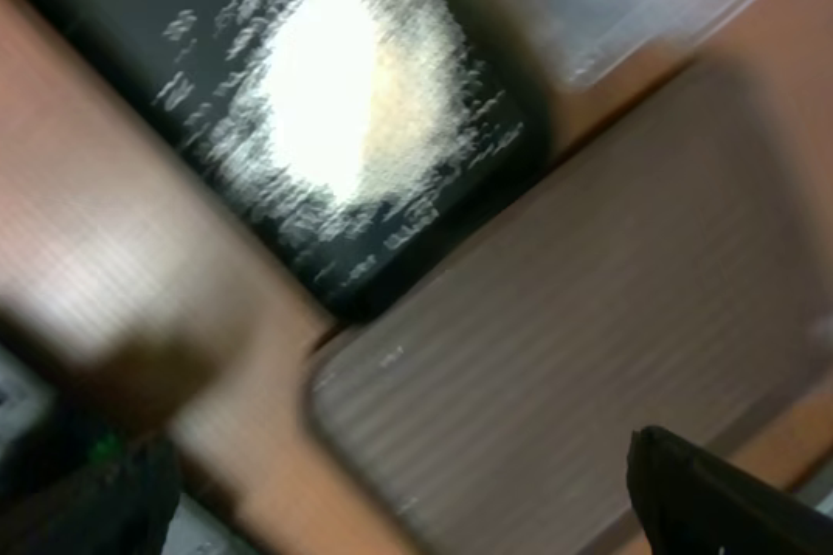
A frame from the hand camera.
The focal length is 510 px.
Q: In this picture, the black tray at 365,268 is left of the gripper or right?
Options: right | left
A: left
Q: find the forward offset of the black tray at 365,268 from the fingertips along the approach axis
Options: 71.0 cm | 22.6 cm | 40.0 cm
A: 22.6 cm
